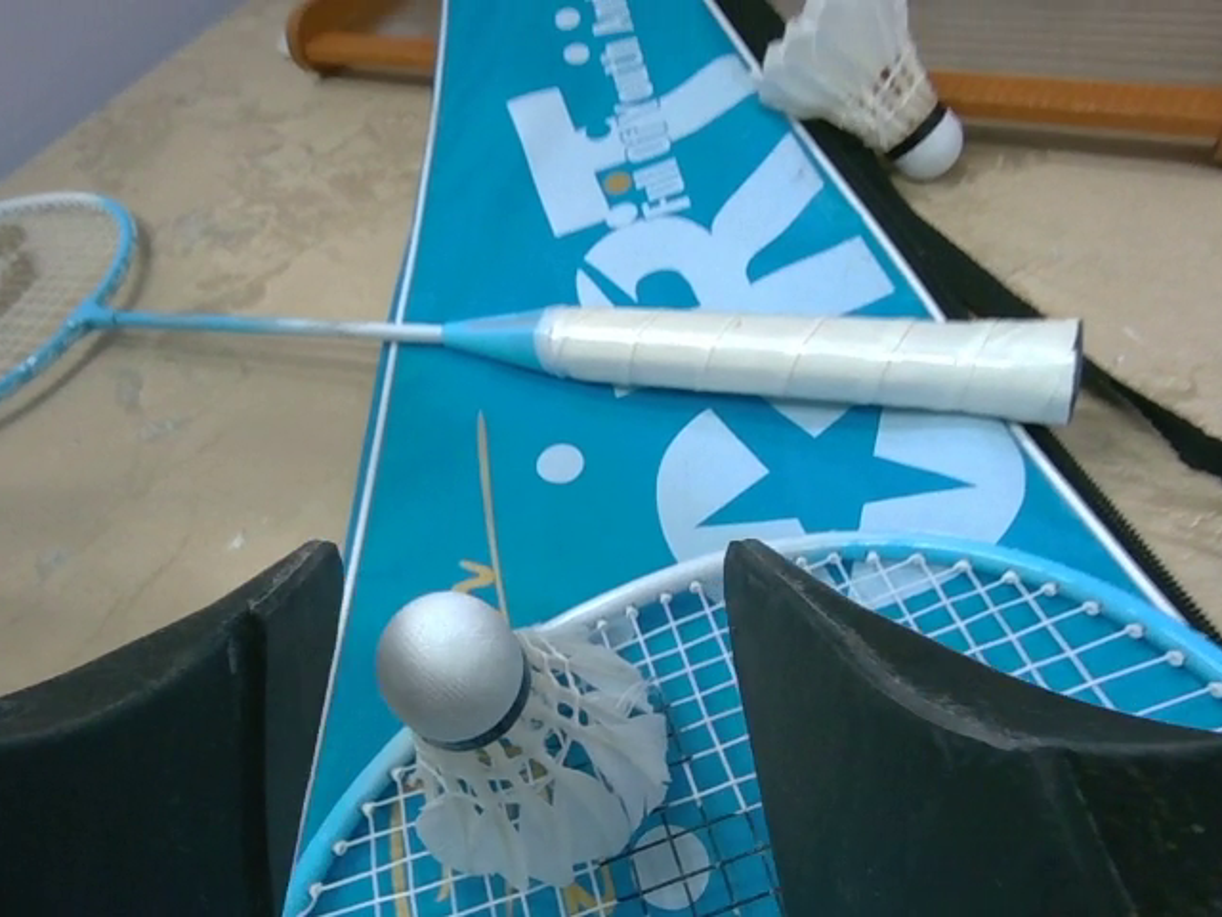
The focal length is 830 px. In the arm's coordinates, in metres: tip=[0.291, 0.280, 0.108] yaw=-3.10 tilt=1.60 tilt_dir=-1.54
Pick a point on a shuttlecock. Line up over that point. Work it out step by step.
Shuttlecock: at (539, 774)
Where the gripper would land: (591, 677)
Offset right in the picture ≈ -0.010 m
Offset up in the picture ≈ -0.024 m
Picture right, in the arm's axes = (cos(yaw), sin(yaw)) = (cos(-3.10), sin(-3.10)) = (-0.999, -0.042)
Picture up, in the arm's axes = (-sin(yaw), cos(yaw)) = (0.042, -0.999)
Move = offset right × picture right + offset up × picture up = -0.010 × (-0.999, -0.042) + (-0.024) × (0.042, -0.999) = (0.009, 0.024) m
New position = tip + move = (0.291, 0.280) + (0.009, 0.024) = (0.300, 0.304) m
Distance to move = √(0.009² + 0.024²) = 0.026 m
Already lined up (within 0.02 m)? 0.026 ≥ 0.02, so no
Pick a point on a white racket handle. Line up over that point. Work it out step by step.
White racket handle: at (961, 367)
Where the gripper would land: (591, 677)
Offset right in the picture ≈ 0.107 m
Offset up in the picture ≈ 0.088 m
Picture right, in the arm's axes = (cos(yaw), sin(yaw)) = (cos(-3.10), sin(-3.10)) = (-0.999, -0.042)
Picture up, in the arm's axes = (-sin(yaw), cos(yaw)) = (0.042, -0.999)
Move = offset right × picture right + offset up × picture up = 0.107 × (-0.999, -0.042) + 0.088 × (0.042, -0.999) = (-0.103, -0.092) m
New position = tip + move = (0.291, 0.280) + (-0.103, -0.092) = (0.188, 0.188) m
Distance to move = √((-0.103)² + (-0.092)²) = 0.138 m
Already lined up (within 0.02 m)? 0.138 ≥ 0.02, so no
